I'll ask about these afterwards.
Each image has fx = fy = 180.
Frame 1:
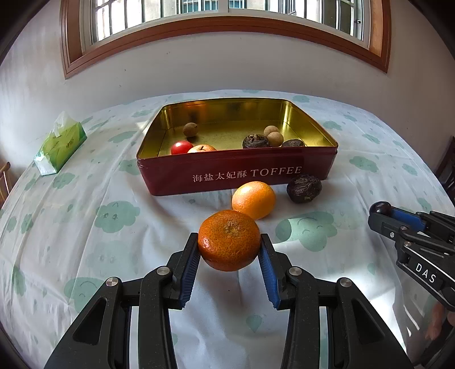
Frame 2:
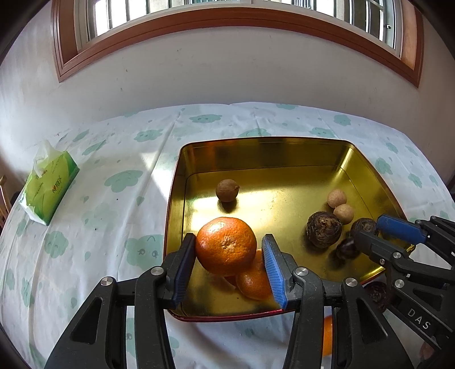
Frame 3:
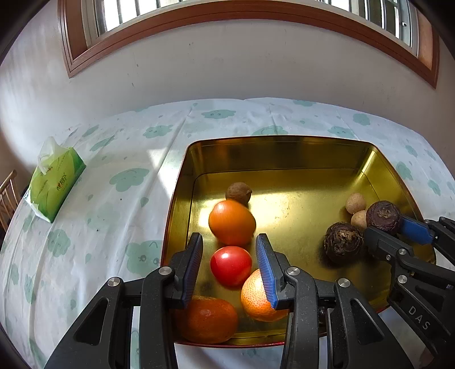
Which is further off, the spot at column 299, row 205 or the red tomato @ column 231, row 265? The spot at column 299, row 205
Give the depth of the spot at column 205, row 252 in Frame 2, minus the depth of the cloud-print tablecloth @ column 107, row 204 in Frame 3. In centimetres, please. -9.2 centimetres
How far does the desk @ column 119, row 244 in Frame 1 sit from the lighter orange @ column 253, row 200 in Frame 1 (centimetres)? 14.1 centimetres
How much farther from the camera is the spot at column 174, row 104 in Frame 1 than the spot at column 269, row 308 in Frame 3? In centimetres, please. 18.7 centimetres
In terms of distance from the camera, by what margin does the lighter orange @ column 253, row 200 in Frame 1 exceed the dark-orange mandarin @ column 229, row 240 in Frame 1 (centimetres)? 5.3 centimetres
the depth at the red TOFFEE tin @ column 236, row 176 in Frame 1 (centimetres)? 18.7 centimetres
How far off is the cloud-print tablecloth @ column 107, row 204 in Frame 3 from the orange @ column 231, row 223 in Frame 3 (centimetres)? 17.8 centimetres
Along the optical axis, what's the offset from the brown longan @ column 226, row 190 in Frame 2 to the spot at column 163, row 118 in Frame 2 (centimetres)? 17.4 centimetres
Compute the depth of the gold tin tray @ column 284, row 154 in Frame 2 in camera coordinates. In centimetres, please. 22.1 centimetres
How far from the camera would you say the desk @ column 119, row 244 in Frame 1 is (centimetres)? 14.7 centimetres
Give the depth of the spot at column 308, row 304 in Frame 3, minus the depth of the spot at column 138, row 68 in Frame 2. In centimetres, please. -35.7 centimetres
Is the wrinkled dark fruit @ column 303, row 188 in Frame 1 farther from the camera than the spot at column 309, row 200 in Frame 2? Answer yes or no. No
